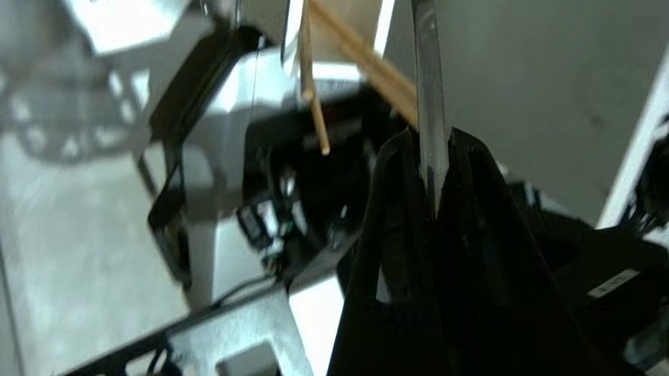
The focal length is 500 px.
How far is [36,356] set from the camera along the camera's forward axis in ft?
3.57

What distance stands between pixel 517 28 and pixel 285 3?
0.15 metres

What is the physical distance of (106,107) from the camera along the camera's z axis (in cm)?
90.3

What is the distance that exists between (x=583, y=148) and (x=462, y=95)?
0.373ft

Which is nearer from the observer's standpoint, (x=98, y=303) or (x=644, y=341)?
(x=644, y=341)

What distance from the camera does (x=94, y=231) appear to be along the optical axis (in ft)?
3.30

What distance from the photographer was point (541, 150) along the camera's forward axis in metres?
0.29

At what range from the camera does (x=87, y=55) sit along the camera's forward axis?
843 mm

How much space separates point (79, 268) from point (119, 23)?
483 mm

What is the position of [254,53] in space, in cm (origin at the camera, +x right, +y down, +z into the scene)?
(-10.9, -18.5, 70.9)

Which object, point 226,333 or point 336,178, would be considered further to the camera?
point 336,178

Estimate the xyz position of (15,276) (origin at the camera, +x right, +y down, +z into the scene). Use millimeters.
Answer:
(-575, 160, 981)

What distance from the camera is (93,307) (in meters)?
1.09

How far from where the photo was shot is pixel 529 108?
0.29 meters

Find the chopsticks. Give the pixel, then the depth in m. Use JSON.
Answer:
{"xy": [356, 59], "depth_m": 0.364}

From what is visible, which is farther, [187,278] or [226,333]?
[187,278]

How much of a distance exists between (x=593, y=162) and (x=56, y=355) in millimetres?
1164

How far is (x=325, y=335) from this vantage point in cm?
50.2
